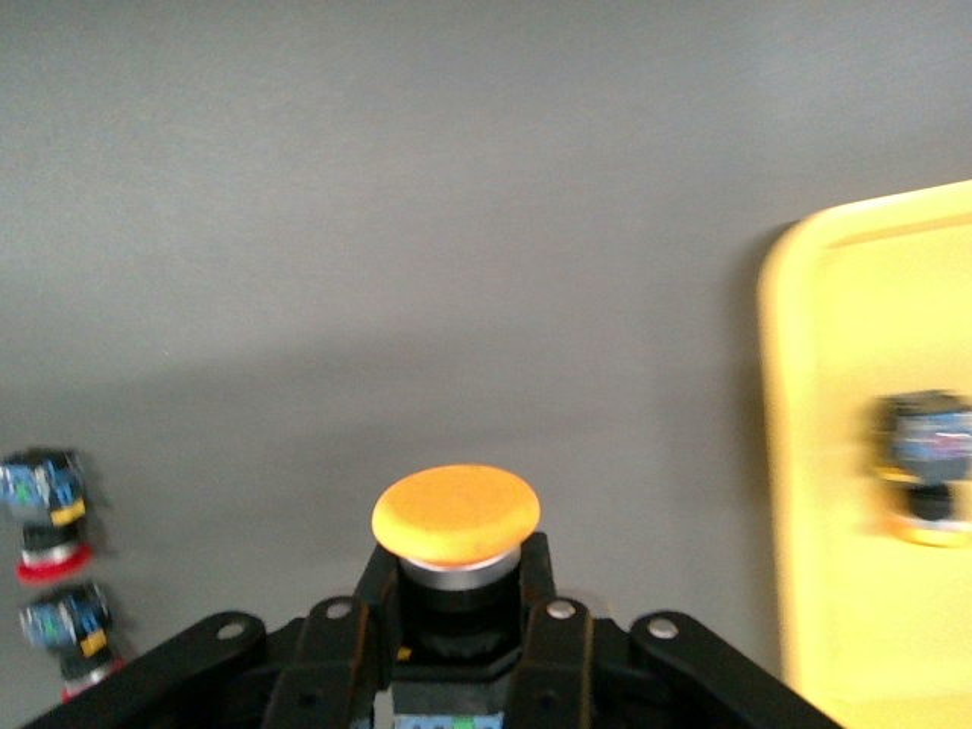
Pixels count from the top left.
- Looking at this photo, which side of the yellow cap at (927,463) holds the yellow button at (456,514), left or right?
- left
- Which way should the yellow cap at (927,463) be pushed to move it toward the middle of the photo, left or right?
- left
- If this were one lens of a stereo pair, which would show the larger disparity between left and right images: the yellow button at (456,514) or the yellow cap at (927,463)?
- the yellow button
- In a depth map where nearer surfaces are rendered brighter, which of the yellow button at (456,514) or the yellow cap at (927,463) would appear brighter?
- the yellow button
